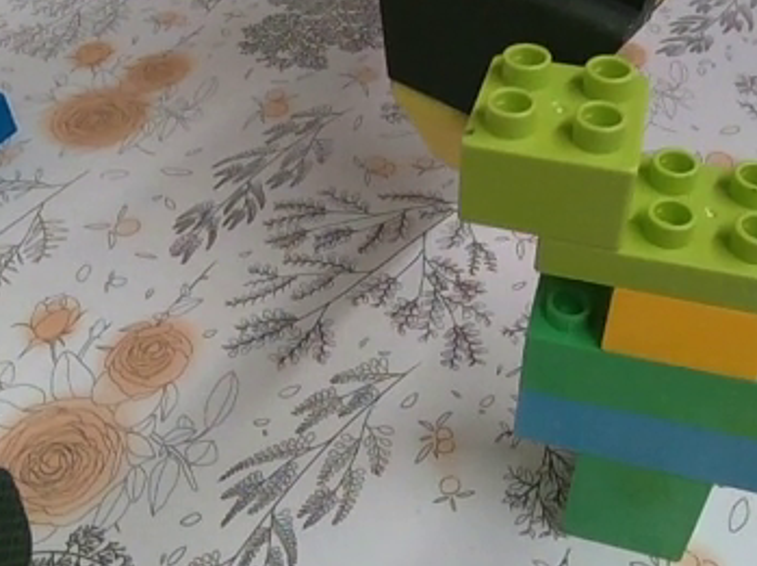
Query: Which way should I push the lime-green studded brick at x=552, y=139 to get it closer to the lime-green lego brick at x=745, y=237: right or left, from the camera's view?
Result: right
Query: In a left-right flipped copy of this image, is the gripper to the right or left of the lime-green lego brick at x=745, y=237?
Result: right
